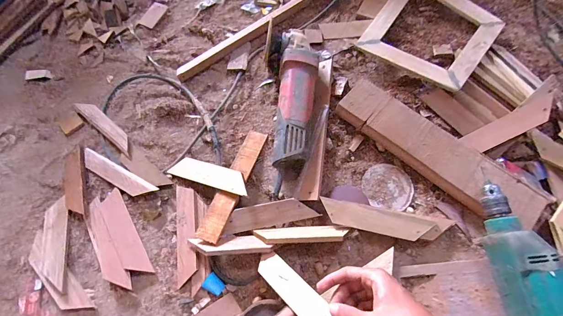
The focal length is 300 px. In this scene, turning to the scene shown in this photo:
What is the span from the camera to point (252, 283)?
1.474ft

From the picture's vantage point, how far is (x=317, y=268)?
0.452m

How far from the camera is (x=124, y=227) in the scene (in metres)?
0.480

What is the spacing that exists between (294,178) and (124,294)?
0.318m

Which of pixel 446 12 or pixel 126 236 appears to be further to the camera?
pixel 446 12

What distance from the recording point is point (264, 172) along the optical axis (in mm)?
509

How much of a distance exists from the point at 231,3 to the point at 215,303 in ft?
1.975

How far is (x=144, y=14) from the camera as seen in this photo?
2.101 feet

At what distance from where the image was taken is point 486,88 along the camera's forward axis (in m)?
0.519

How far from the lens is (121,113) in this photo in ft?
1.869

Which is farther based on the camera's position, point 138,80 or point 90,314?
point 138,80

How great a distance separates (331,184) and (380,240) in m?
0.117

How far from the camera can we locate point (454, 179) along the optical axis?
0.461m

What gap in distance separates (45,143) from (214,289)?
41.7cm

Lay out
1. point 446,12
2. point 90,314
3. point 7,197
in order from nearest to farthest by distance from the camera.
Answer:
point 90,314 < point 7,197 < point 446,12

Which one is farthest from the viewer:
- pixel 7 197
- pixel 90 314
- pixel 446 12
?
pixel 446 12

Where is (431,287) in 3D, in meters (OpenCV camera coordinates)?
(0.215, 0.186, 0.424)

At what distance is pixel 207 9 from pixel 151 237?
19.25 inches

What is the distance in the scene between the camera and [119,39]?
24.66 inches

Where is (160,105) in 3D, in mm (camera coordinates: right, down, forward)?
(-224, -98, 549)

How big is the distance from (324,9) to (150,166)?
47.9cm

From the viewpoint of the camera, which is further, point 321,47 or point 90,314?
point 321,47

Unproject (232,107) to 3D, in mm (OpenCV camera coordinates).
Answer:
(-92, -96, 562)
